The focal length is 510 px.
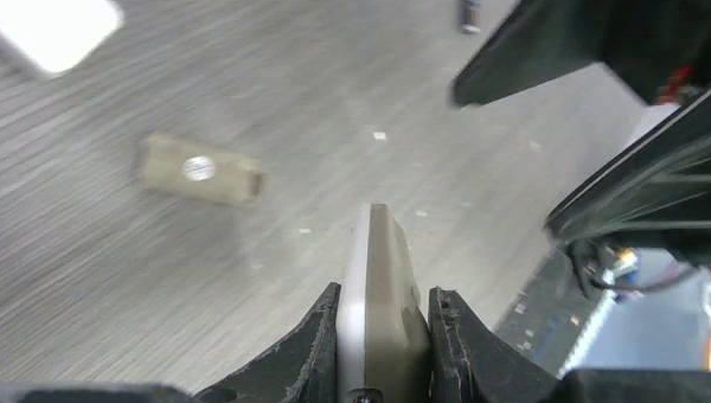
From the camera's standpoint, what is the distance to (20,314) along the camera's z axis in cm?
20.6

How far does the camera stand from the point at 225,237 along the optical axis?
0.852 ft

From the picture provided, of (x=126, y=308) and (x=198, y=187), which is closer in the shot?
(x=126, y=308)

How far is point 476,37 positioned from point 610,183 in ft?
0.87

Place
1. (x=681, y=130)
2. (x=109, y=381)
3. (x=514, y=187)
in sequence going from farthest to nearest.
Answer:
(x=514, y=187), (x=109, y=381), (x=681, y=130)

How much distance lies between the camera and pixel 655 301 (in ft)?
2.11

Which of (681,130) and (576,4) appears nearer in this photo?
(681,130)

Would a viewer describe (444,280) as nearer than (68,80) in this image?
No

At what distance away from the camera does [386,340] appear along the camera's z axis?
10.2 centimetres

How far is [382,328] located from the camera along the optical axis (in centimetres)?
10.4

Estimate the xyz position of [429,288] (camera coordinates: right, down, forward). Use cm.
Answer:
(5.3, 6.1, 35.4)

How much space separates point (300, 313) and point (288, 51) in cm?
14.3

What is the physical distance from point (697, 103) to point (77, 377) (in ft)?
0.82

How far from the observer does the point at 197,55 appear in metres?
0.25

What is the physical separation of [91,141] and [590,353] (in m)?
0.50

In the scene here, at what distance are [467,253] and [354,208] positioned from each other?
11.6 cm

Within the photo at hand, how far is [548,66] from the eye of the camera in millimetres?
220

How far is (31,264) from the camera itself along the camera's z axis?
0.21 m

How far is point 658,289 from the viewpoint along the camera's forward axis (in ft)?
2.05

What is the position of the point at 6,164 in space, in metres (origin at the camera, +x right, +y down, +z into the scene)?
(-0.130, -0.014, 0.204)

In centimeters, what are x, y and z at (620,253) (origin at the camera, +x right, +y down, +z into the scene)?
(29.1, 5.6, 53.3)

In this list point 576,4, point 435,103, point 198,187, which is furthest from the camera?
point 435,103

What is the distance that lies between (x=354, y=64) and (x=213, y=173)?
0.370ft
